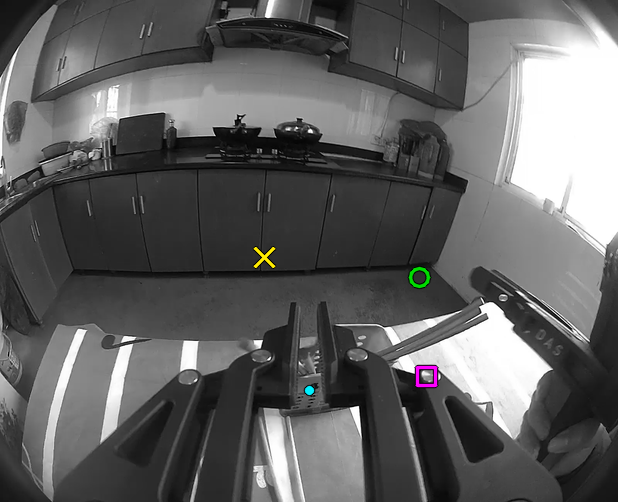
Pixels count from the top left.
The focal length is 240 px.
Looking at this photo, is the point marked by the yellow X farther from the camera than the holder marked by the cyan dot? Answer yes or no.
Yes.

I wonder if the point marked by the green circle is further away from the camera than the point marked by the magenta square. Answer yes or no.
Yes.

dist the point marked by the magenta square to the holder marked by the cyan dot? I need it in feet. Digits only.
0.7

